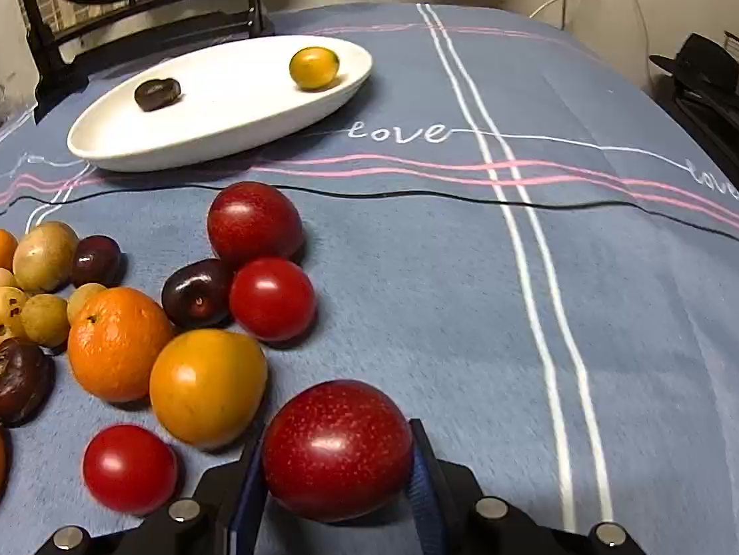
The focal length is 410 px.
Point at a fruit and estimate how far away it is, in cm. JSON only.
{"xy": [339, 450], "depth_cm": 9.1}
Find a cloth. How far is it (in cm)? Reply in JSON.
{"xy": [679, 360], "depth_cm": 12.8}
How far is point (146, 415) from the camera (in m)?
0.14
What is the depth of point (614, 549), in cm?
5.6
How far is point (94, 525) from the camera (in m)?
0.12
